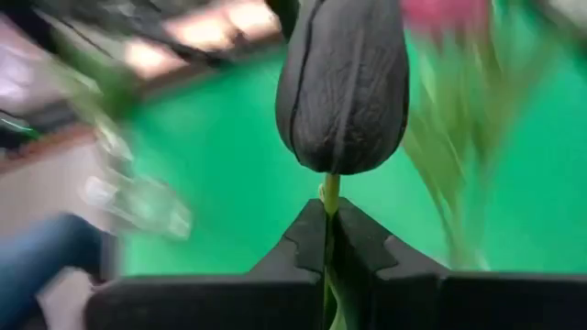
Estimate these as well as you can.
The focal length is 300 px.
Which one is farther, camera-wise: point (215, 129) or point (105, 180)?
Answer: point (215, 129)
Does the camera see point (63, 15) at a greater distance than point (392, 269)? (yes/no)
Answer: yes
Could you estimate how far point (253, 127) is from the camera? In mm, please. No need to be exact. Number only.
Answer: 478
